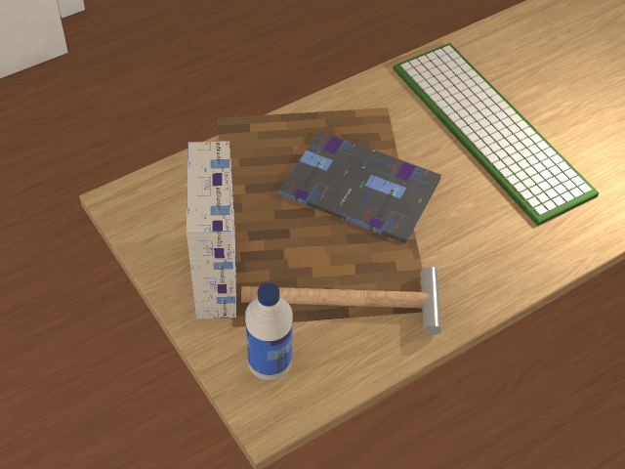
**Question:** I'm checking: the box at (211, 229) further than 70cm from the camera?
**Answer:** Yes

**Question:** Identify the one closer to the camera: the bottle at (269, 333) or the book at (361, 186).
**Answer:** The bottle

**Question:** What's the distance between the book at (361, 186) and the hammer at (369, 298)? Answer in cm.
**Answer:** 24cm

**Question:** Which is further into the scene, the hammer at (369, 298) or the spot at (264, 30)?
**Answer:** The spot at (264, 30)

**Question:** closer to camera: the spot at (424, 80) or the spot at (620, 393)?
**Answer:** The spot at (424, 80)

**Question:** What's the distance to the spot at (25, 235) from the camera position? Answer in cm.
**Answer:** 256cm

